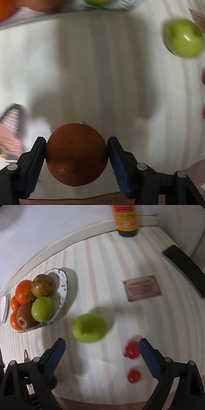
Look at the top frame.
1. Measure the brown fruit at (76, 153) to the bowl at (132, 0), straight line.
About 0.170 meters
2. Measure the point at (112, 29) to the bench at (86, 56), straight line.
About 0.048 meters
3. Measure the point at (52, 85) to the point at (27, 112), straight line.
About 0.040 meters
